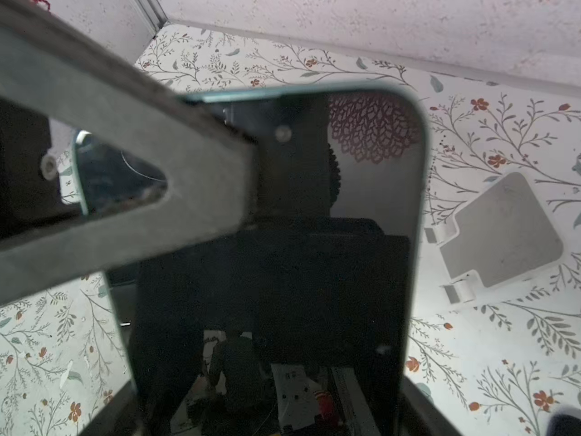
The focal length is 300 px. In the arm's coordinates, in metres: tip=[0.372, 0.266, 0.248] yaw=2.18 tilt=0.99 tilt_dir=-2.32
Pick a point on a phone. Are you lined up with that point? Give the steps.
Phone: at (260, 431)
Going straight down, the gripper lands at: (267, 391)
Gap right in the picture ≈ -0.001 m
Gap up in the picture ≈ -0.009 m
Picture right, in the arm's axes = (cos(yaw), sin(yaw)) = (cos(2.18), sin(2.18)) = (-0.572, 0.820)
Picture up, in the arm's axes = (-sin(yaw), cos(yaw)) = (-0.820, -0.572)
Move = gap right * picture right + gap up * picture up = -0.001 * (-0.572, 0.820) + (-0.009) * (-0.820, -0.572) = (0.008, 0.004) m
Goal = tip + move = (0.372, 0.266) + (0.008, 0.004) = (0.380, 0.270) m
Length of the move = sqrt(0.008^2 + 0.004^2) = 0.009 m
Lined up (within 0.02 m)? 0.009 < 0.02, so yes
